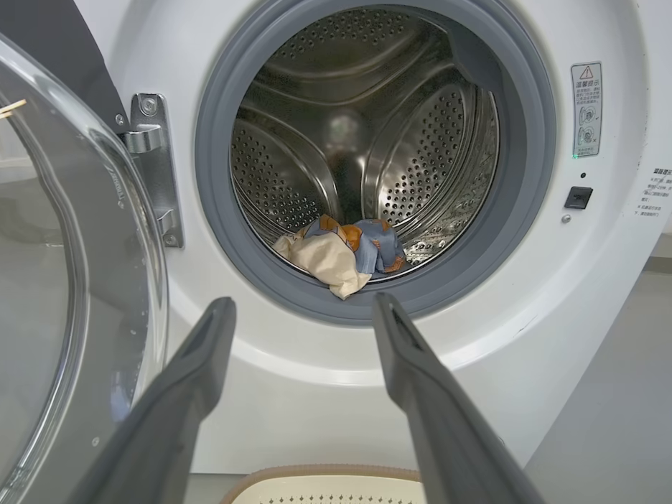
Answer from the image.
**Question:** Give the depth of point (402, 82) relative to the camera. In cm, please.
**Answer:** approx. 51.9 cm

**Question:** Report the depth value at point (349, 421). In cm, please.
**Answer:** approx. 43.6 cm

**Question:** Distance of point (206, 42) from the lens, in cm?
**Answer:** approx. 24.5 cm

**Question:** Depth reading at point (546, 266), in cm?
**Answer:** approx. 36.8 cm

**Question:** Looking from the camera, how much further away is point (379, 152) than point (190, 14), in cm?
**Answer:** approx. 35.5 cm

**Question:** Where along the depth axis is point (85, 64), counting from the camera, in cm?
**Answer:** approx. 18.0 cm

**Question:** What distance is there between point (546, 266) and point (379, 152), in cm?
**Answer:** approx. 32.0 cm

